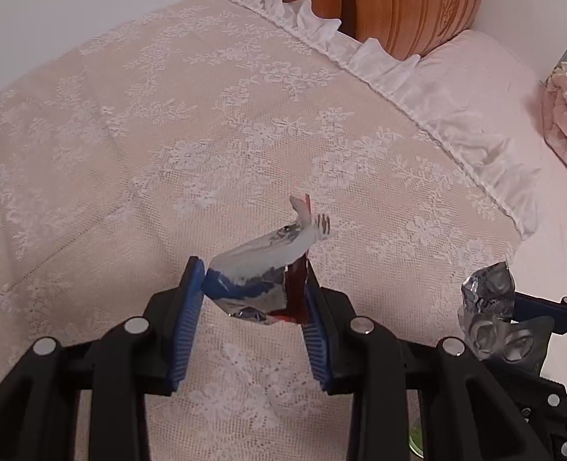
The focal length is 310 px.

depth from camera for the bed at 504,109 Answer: 89.6 centimetres
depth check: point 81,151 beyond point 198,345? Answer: yep
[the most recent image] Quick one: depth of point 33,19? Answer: 23.2 centimetres
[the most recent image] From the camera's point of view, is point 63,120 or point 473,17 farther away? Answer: point 473,17
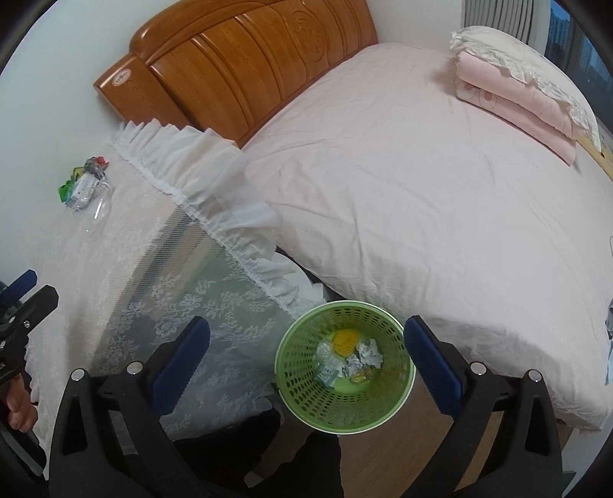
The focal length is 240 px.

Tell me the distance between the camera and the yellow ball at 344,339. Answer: 64.2 centimetres
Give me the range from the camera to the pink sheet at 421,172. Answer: 55.7 centimetres
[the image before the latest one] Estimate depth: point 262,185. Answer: 26.2 centimetres
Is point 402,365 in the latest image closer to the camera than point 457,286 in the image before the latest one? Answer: nope
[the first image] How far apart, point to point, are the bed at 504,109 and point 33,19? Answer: 137.2 centimetres
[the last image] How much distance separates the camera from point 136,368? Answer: 6.3 centimetres
